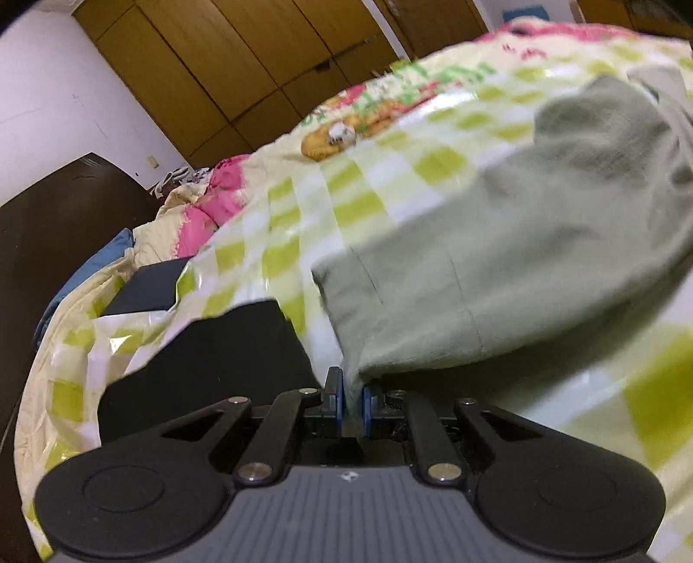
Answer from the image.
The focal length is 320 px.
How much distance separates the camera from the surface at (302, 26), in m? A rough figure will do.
1.6 m
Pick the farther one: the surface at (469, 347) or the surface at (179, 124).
the surface at (179, 124)
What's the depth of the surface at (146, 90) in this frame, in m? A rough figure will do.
1.6 m
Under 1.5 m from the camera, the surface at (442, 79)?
yep
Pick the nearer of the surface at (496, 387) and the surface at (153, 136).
the surface at (496, 387)
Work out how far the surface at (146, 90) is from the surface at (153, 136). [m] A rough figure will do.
0.4 m
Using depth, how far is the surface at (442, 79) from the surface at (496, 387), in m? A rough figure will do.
0.9 m
